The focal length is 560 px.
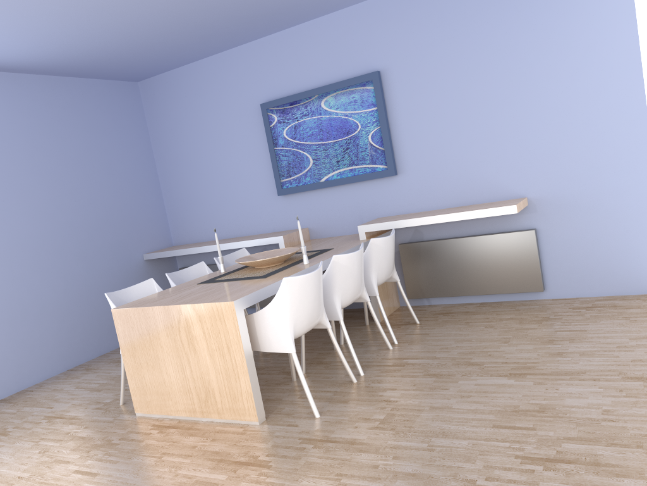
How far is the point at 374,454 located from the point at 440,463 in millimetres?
325

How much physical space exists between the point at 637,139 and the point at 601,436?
2507mm

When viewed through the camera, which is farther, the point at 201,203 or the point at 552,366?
the point at 201,203

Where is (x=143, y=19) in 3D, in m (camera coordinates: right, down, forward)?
(-1.36, -1.68, 4.21)

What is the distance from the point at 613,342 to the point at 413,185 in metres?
2.10

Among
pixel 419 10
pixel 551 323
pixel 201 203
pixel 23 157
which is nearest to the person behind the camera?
pixel 551 323

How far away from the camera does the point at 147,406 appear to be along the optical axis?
357 cm

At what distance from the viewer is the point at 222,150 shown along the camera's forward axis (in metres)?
5.82

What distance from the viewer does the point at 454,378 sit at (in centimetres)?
329

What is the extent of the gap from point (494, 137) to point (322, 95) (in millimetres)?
1573

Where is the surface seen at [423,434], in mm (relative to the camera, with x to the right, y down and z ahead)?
(480, 915, 2683)

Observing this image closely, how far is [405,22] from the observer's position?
15.3 ft

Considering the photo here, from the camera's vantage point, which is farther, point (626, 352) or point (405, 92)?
point (405, 92)

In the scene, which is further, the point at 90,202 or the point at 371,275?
the point at 90,202

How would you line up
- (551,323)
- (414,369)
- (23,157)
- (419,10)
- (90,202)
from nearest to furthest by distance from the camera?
(414,369) → (551,323) → (419,10) → (23,157) → (90,202)

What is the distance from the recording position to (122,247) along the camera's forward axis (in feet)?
19.0

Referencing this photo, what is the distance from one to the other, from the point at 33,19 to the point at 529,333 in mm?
3993

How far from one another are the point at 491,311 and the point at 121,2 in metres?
3.55

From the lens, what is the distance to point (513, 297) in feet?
15.3

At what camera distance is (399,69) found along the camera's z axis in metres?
4.76

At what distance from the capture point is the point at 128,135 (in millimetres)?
6012

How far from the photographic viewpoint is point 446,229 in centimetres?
482

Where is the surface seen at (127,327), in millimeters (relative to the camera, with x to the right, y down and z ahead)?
(-1228, 530, 3518)
